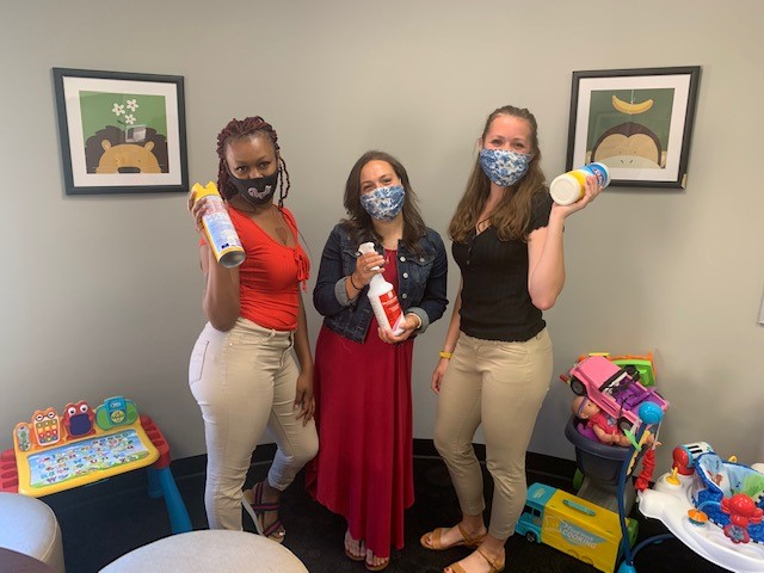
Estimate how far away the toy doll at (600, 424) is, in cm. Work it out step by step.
Endpoints: (573, 401), (628, 445)
Physical size ≈ 24.9 cm
Size in the image = √((628 - 573)² + (445 - 401)²) = 70 px
Focal length ≈ 560 px
Depth = focal length · physical size / size in the image = 560 · 24.9 / 70 = 199.2 cm
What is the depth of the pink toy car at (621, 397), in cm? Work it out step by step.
Endpoints: (589, 356), (664, 412)
Physical size ≈ 33.3 cm
Size in the image = √((664 - 589)² + (412 - 356)²) = 94 px
Depth = focal length · physical size / size in the image = 560 · 33.3 / 94 = 198.4 cm
